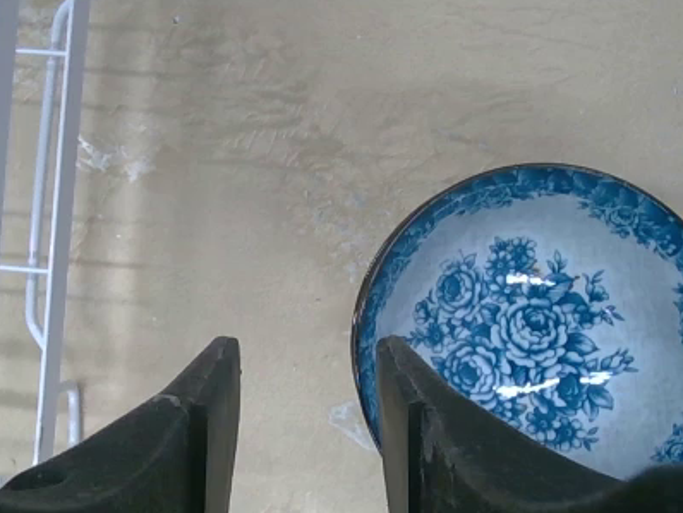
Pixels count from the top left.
As far as I can tell, the spot at (320, 512) is 12 inches from the camera.
Along the camera's viewing axis, the spot at (148, 134) is 12 inches out.
The z-distance from the camera to the spot at (83, 38) is 10 inches.
The spot at (120, 484) sits 3 inches from the camera.
The image puts the spot at (507, 354) at a depth of 10 inches.
The distance between the camera and the spot at (634, 412) comes out to 9 inches.
The camera sees the spot at (435, 246) at a depth of 9 inches.
Measured in 3D, the distance from the spot at (148, 134) to the spot at (507, 354) is 7 inches.
